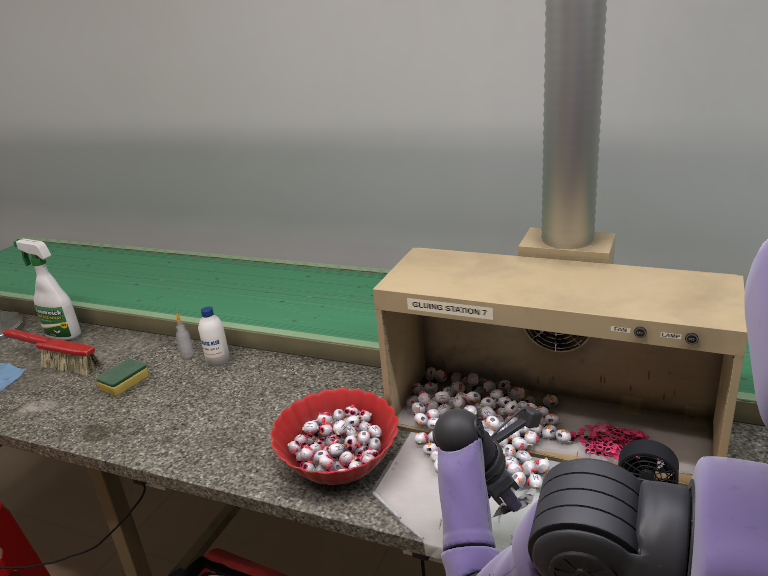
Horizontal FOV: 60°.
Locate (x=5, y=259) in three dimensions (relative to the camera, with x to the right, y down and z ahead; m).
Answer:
(-1.254, -0.094, 2.187)

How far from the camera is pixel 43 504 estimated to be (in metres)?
2.27

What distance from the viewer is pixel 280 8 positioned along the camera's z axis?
174.0cm

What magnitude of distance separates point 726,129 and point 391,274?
2.809 feet

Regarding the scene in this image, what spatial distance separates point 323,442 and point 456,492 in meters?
0.47

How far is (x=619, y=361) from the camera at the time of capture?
1.23 meters

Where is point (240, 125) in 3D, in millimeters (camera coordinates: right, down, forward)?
(-423, -479, 1946)

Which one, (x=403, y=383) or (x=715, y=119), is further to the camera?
(x=715, y=119)

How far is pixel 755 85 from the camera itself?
140.6cm

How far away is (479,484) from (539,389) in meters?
0.55

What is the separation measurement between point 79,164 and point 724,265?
2.02 m

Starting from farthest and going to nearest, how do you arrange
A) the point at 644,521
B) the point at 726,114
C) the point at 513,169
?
1. the point at 513,169
2. the point at 726,114
3. the point at 644,521

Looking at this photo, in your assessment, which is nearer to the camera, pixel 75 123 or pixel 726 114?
pixel 726 114

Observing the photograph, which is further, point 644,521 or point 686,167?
point 686,167

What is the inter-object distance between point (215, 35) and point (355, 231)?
26.48 inches

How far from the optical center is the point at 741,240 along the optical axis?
5.092 ft

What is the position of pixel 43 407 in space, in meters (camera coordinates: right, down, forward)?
(-0.747, 0.262, 1.449)

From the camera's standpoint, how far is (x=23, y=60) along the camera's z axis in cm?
215.8

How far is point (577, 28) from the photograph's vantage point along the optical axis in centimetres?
102.2

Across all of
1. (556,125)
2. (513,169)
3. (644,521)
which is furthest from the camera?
(513,169)

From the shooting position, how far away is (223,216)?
2120 mm

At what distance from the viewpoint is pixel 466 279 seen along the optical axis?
3.781 feet

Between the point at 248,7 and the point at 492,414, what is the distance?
4.151ft
